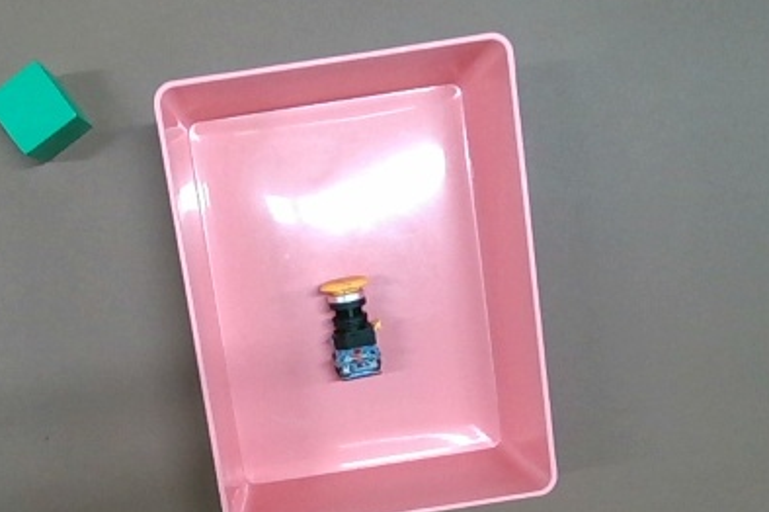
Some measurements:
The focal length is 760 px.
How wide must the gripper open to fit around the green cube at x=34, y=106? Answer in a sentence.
For the green cube at x=34, y=106, the width is 5.3 centimeters.

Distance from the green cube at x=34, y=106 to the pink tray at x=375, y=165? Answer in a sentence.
Taking depth into account, the pink tray at x=375, y=165 and the green cube at x=34, y=106 are 26.1 centimeters apart.

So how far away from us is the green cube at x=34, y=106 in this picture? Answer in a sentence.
Seen from the camera, the green cube at x=34, y=106 lies at a depth of 54.6 centimeters.

